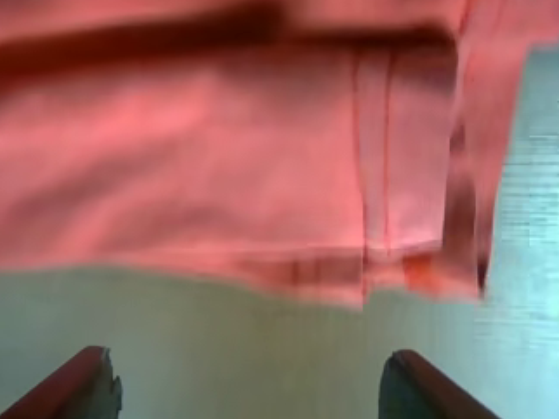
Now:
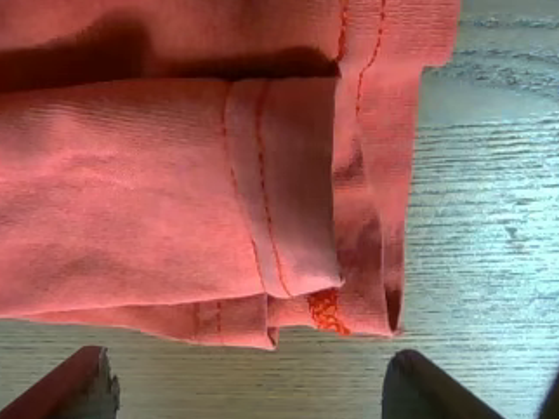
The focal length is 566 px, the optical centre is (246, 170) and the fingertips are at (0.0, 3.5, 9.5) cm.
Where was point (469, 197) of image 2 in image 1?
out of view
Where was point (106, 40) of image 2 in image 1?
[249, 10]
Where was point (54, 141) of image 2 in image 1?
[192, 103]
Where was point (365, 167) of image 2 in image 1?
[467, 134]
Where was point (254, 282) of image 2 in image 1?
[358, 239]
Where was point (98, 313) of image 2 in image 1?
[208, 261]
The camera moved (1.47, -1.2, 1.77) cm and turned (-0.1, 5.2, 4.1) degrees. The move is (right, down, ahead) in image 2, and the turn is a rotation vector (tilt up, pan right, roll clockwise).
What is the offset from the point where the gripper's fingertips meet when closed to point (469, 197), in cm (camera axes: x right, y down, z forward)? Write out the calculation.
In image 1: out of view, so can't triangulate
Estimated depth ≈ 13.3 cm
Right of the camera = (x - centre x) × depth / focal length = (469 - 246) × 13.3 / 566 = 5.2 cm
Down from the camera = (y - centre y) × depth / focal length = (197 - 170) × 13.3 / 566 = 0.6 cm
From the fingertips = (right, down, depth) - fingertips = (5.2, 0.6, 13.3) - (0.0, 3.5, 9.5) = (5.2, -2.9, 3.8) cm
Is that point where the fingertips would close? no
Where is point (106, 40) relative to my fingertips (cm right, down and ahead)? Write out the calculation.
In image 1: (249, 10)
Lens distortion: small
With the camera's turn undone = (249, 10) rotated by (0.1, -5.2, -4.1) degrees = (186, 10)
Disparity in x = 186 - 106 = 80 px
Pixels from centre = 186 - 246 = -60 px
Depth = (focal length × move right - pixels from centre × move ahead) / disparity = (566 × 1.47 - (-60) × 1.77) / 80 = (832.02 - (-106.2)) / 80 = 938.22 / 80 = 11.7 cm
Right of the camera = (x - centre x) × depth / focal length = (106 - 246) × 11.7 / 566 = -2.9 cm
Down from the camera = (y - centre y) × depth / focal length = (40 - 170) × 11.7 / 566 = -2.7 cm
From the fingertips = (right, down, depth) - fingertips = (-2.9, -2.7, 11.7) - (0.0, 3.5, 9.5) = (-2.9, -6.2, 2.2) cm
Is that point where the fingertips would close? no
